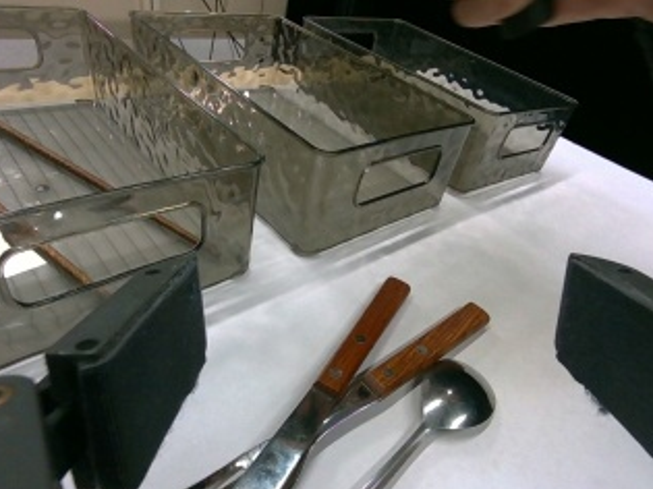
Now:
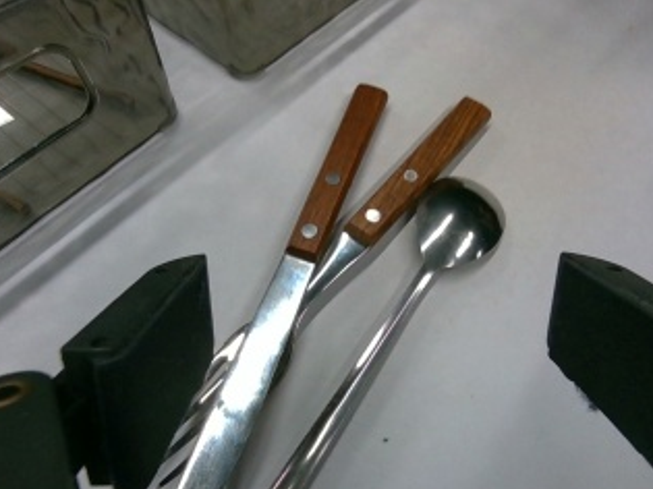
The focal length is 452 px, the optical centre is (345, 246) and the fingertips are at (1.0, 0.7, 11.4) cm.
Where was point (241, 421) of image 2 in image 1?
out of view
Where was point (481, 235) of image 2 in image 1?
[475, 409]
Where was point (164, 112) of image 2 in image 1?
[239, 266]
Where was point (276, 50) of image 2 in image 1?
[331, 242]
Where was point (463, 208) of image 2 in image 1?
[461, 384]
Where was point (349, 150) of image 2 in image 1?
[376, 321]
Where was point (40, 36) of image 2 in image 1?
[191, 196]
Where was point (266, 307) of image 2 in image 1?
[288, 426]
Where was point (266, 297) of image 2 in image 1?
[290, 418]
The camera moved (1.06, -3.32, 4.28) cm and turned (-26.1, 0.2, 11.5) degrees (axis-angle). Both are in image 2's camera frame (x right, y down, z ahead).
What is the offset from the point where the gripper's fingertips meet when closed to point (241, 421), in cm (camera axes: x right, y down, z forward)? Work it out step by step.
Same point in image 1: out of view, so can't triangulate
Estimated depth ~ 14.6 cm
Right of the camera = (x - centre x) * depth / focal length = (241 - 345) * 14.6 / 452 = -3.4 cm
Down from the camera = (y - centre y) * depth / focal length = (421 - 246) * 14.6 / 452 = 5.7 cm
From the fingertips = (right, down, depth) - fingertips = (-3.4, 5.7, 14.6) - (1.0, 0.7, 11.4) = (-4.4, 5.0, 3.2) cm
Is that point where the fingertips would close? no
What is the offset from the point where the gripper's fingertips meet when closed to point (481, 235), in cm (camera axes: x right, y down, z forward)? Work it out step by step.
Same point in image 1: (475, 409)
Lens distortion: small
With the camera's turn undone = (475, 409) rotated by (26.1, -0.2, -11.5) degrees = (476, 170)
Disparity in y = 170 - 235 = -65 px
Pixels from centre = 170 - 246 = -76 px
Depth = (focal length * move down - pixels from centre * move ahead) / disparity = (452 * (-3.32) - (-76) * 4.28) / (-65) = (-1500.64 - (-325.28)) / (-65) = -1175.36 / (-65) = 18.1 cm
Right of the camera = (x - centre x) * depth / focal length = (481 - 345) * 18.1 / 452 = 5.4 cm
Down from the camera = (y - centre y) * depth / focal length = (235 - 246) * 18.1 / 452 = -0.4 cm
From the fingertips = (right, down, depth) - fingertips = (5.4, -0.4, 18.1) - (1.0, 0.7, 11.4) = (4.4, -1.1, 6.7) cm
Is that point where the fingertips would close? no
